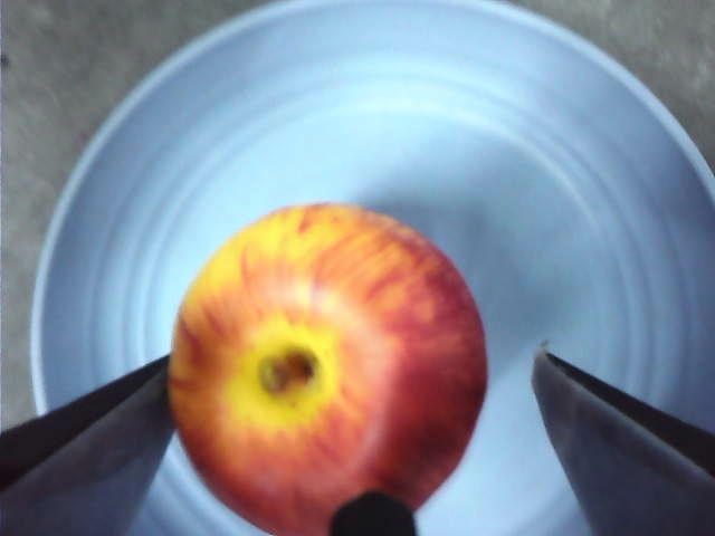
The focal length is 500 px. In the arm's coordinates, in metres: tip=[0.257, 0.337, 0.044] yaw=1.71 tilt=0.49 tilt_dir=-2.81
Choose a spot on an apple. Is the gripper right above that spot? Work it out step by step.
Apple: at (329, 360)
Spot straight below the gripper: (365, 363)
Offset right in the image ≈ -0.003 m
Offset up in the image ≈ 0.005 m
Image right, in the arm's axes = (cos(yaw), sin(yaw)) = (cos(1.71), sin(1.71)) = (-0.139, 0.990)
Image up, in the arm's axes = (-sin(yaw), cos(yaw)) = (-0.990, -0.139)
Move = offset right · image right + offset up · image up = -0.003 · (-0.139, 0.990) + 0.005 · (-0.990, -0.139) = (-0.005, -0.004) m
New position = tip + move = (0.257, 0.337) + (-0.005, -0.004) = (0.252, 0.333) m
Distance to move = √((-0.005)² + (-0.004)²) = 0.006 m
Lined up (within 0.02 m)? 0.006 < 0.02, so yes
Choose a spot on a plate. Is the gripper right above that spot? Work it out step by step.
Plate: at (467, 120)
Spot straight below the gripper: (365, 363)
Offset right in the image ≈ 0.030 m
Offset up in the image ≈ 0.079 m
Image right, in the arm's axes = (cos(yaw), sin(yaw)) = (cos(1.71), sin(1.71)) = (-0.139, 0.990)
Image up, in the arm's axes = (-sin(yaw), cos(yaw)) = (-0.990, -0.139)
Move = offset right · image right + offset up · image up = 0.030 · (-0.139, 0.990) + 0.079 · (-0.990, -0.139) = (-0.082, 0.019) m
New position = tip + move = (0.257, 0.337) + (-0.082, 0.019) = (0.175, 0.356) m
Distance to move = √((-0.082)² + 0.019²) = 0.084 m
Lined up (within 0.02 m)? 0.084 ≥ 0.02, so no
